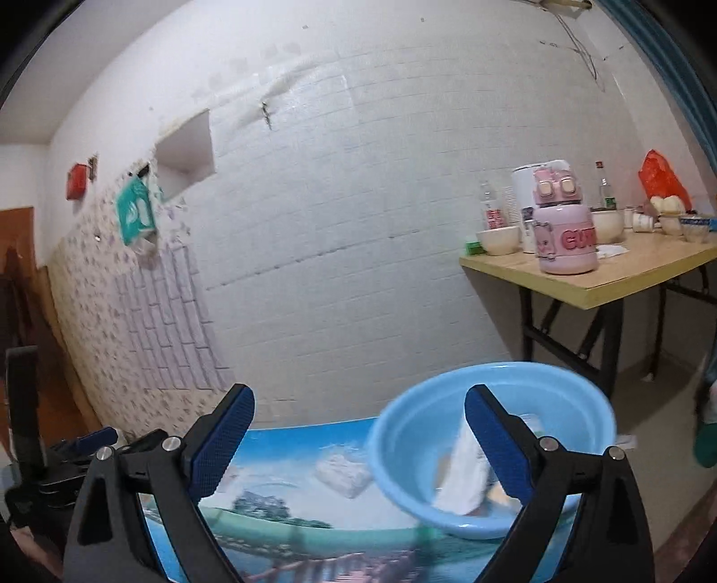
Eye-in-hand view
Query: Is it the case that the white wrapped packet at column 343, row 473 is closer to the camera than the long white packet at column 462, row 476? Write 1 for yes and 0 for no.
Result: 0
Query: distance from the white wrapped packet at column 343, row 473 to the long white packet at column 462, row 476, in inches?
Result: 6.1
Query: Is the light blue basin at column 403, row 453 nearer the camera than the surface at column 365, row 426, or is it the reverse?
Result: light blue basin at column 403, row 453
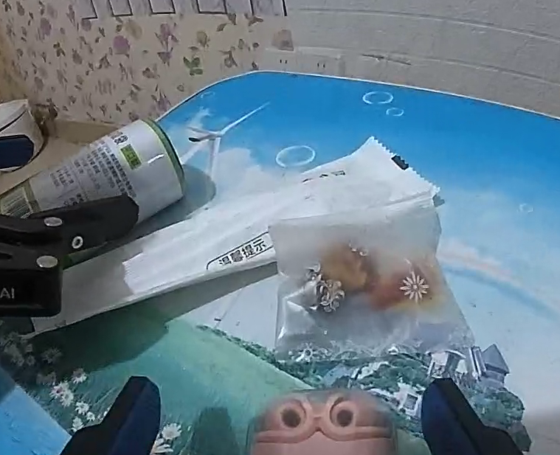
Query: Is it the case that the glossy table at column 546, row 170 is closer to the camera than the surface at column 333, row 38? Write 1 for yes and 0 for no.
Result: 1
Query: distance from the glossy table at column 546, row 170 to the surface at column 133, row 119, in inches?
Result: 50.6
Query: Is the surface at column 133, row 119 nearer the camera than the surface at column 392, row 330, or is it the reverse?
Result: surface at column 392, row 330
